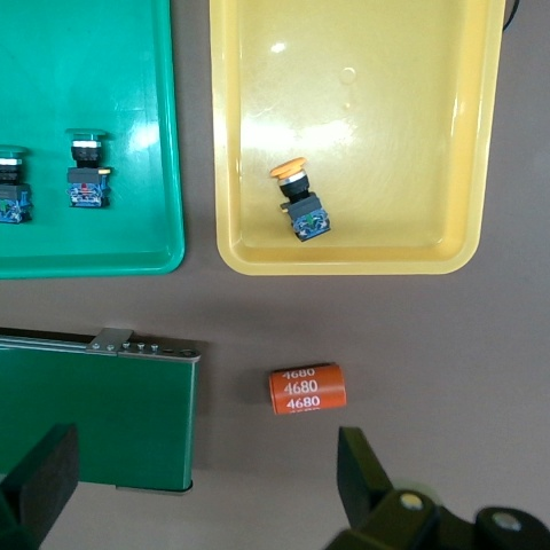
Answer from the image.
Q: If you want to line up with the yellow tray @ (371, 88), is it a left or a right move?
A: right
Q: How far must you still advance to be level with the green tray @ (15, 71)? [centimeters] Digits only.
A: 31.6
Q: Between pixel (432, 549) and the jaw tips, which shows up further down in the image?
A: pixel (432, 549)
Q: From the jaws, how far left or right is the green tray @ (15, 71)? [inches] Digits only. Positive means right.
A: -8.5
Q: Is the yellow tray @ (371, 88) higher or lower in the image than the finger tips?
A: higher
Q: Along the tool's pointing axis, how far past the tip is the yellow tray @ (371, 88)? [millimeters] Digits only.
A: 300
